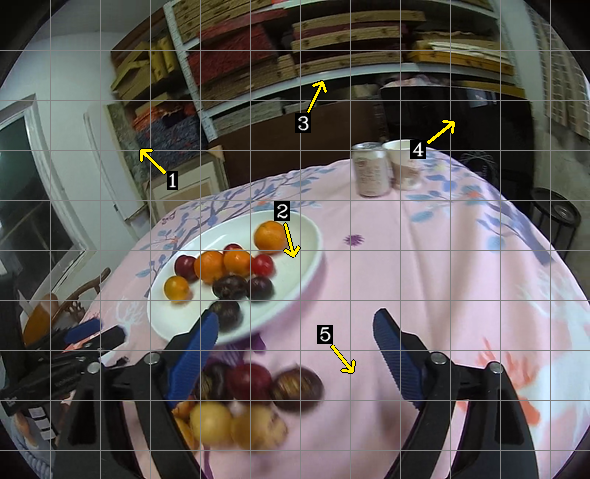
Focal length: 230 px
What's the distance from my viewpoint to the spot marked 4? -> Approx. 29 inches
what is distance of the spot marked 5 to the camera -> Approx. 7 inches
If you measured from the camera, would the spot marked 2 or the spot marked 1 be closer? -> The spot marked 2
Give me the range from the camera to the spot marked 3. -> Approx. 38 inches
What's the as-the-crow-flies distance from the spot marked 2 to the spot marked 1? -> Approx. 64 inches
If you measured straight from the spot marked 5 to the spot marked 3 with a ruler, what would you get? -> Approx. 50 inches
